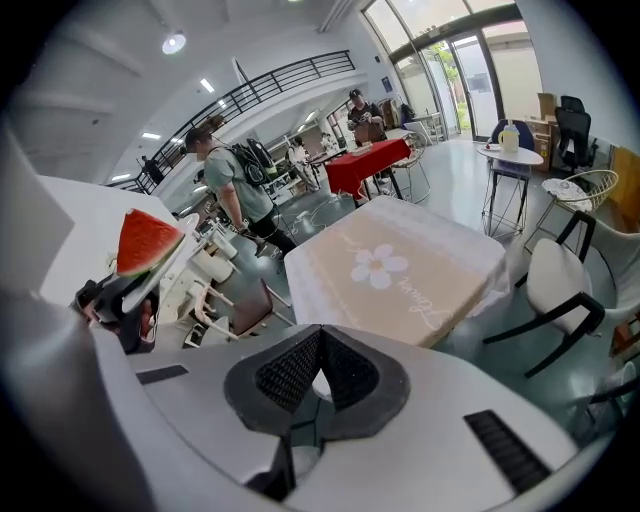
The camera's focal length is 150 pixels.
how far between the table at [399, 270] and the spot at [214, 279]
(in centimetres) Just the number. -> 313.3
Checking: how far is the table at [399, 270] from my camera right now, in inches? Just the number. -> 16.1
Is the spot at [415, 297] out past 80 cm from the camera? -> no
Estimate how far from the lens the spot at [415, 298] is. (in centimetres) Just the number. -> 32.9
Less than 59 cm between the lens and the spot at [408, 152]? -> no
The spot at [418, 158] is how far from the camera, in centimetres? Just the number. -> 134.9
